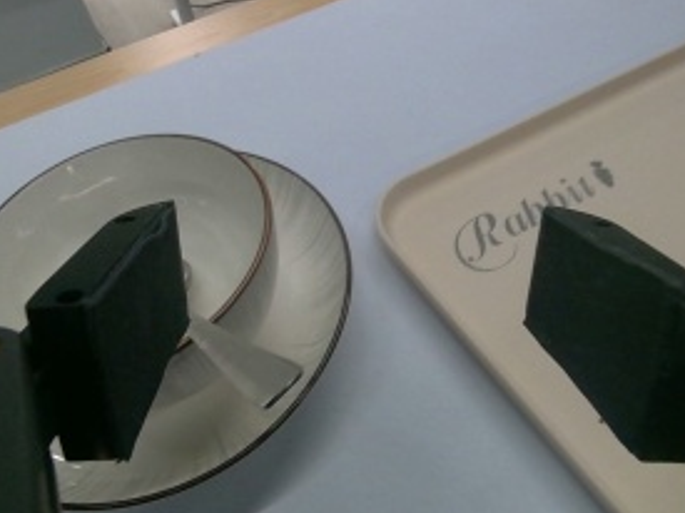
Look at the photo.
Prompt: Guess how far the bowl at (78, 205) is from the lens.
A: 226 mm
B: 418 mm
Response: A

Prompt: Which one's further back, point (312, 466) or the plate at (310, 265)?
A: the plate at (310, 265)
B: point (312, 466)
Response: A

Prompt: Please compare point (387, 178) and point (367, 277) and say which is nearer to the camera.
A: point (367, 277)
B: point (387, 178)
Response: A

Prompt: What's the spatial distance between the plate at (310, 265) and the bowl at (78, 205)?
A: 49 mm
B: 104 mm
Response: B

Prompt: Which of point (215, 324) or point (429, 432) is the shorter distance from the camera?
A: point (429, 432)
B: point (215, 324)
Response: B

